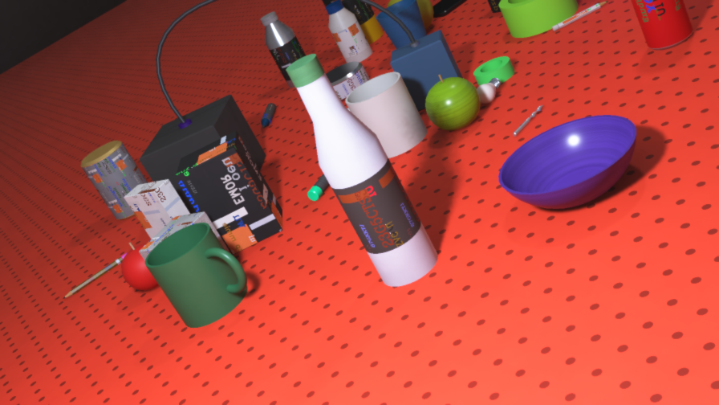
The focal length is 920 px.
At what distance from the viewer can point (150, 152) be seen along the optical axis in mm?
1290

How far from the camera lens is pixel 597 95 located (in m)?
1.042

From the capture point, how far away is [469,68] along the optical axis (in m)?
1.323

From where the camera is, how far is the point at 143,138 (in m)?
1.891

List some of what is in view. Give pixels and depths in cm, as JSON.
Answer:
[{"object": "can", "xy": [113, 176], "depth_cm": 143.2}, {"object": "marker", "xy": [268, 115], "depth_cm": 155.0}, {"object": "bulb", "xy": [488, 91], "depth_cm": 116.0}, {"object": "pencil", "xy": [95, 276], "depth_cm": 128.8}]

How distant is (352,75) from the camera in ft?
4.783

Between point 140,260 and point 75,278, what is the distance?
0.826ft

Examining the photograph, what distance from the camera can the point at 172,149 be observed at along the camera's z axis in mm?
1279

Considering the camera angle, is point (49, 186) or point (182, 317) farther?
point (49, 186)

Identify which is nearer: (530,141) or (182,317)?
(530,141)

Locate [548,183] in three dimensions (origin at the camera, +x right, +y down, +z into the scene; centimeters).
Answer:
(18.7, -1.9, 90.5)

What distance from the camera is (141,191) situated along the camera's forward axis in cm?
122.5

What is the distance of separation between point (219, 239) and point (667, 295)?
58.0cm

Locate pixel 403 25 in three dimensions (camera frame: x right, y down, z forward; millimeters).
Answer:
(60, -243, 1257)

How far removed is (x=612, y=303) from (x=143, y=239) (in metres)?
0.823

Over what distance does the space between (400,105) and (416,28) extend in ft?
1.242

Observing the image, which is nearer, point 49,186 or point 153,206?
point 153,206

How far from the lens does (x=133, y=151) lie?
6.020 ft
